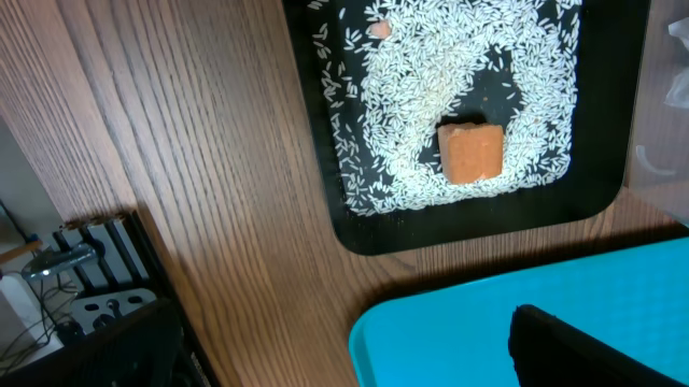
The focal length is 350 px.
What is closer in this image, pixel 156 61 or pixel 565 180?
pixel 156 61

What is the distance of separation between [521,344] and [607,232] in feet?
0.83

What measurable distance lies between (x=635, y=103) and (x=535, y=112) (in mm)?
60

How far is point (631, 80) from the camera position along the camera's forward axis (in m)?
0.22

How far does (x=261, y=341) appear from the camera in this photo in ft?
1.04

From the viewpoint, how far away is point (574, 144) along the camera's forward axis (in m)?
0.25

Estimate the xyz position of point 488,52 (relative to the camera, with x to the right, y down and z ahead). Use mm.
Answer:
(90, -91, 220)

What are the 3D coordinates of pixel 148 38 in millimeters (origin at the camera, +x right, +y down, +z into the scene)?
(-122, -97, 214)

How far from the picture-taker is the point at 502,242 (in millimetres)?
283

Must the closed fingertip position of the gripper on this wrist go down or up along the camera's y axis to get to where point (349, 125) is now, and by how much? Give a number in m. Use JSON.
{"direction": "up", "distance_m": 0.081}

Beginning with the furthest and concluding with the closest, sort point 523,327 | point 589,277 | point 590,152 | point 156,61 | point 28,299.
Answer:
point 28,299 → point 589,277 → point 590,152 → point 156,61 → point 523,327

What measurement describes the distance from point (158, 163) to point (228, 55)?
0.09 metres

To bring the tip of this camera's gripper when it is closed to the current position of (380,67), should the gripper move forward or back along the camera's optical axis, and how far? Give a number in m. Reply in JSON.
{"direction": "forward", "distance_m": 0.127}

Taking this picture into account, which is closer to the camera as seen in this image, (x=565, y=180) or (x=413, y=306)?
(x=565, y=180)

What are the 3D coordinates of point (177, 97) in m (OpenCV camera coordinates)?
(-0.111, -0.064, 0.229)

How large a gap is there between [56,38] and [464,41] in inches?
9.94

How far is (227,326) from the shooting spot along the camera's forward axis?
0.31 metres

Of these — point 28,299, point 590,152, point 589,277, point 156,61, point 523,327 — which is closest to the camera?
point 523,327

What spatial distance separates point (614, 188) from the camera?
0.25 meters

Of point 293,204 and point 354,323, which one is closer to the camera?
point 293,204

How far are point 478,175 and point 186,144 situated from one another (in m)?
0.20

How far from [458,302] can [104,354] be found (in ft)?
0.94

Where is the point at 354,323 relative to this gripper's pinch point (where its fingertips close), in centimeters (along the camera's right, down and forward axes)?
(0.9, 8.1, 21.8)

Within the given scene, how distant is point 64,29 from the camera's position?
21.1 cm

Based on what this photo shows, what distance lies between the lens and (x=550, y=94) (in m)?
0.23

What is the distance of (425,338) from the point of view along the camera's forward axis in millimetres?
322

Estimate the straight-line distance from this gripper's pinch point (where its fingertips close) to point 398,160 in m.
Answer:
0.17
